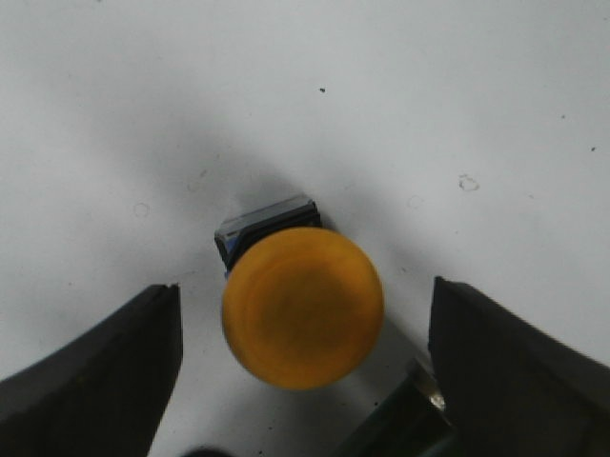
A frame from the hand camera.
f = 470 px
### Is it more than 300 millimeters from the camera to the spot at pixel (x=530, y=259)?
no

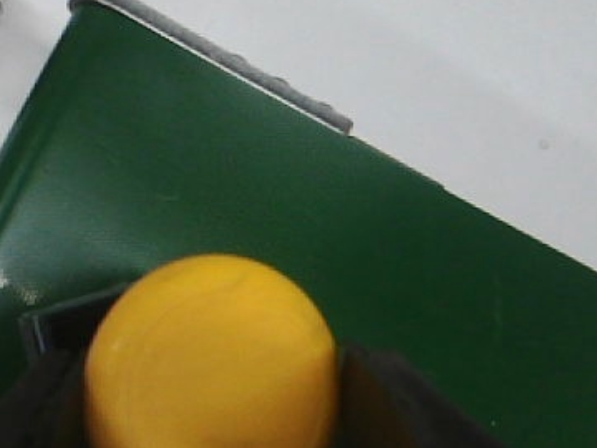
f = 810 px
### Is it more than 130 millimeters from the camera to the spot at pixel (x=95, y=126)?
yes

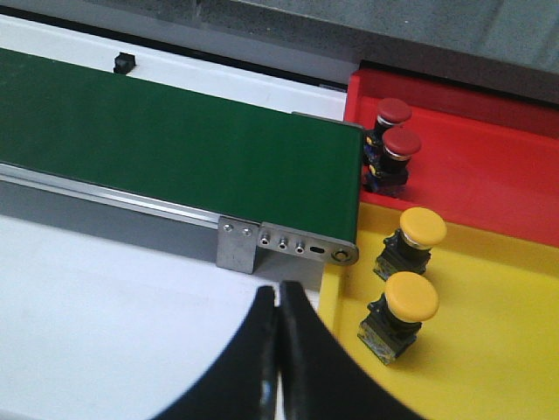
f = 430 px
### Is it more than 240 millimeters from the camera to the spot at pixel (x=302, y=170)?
yes

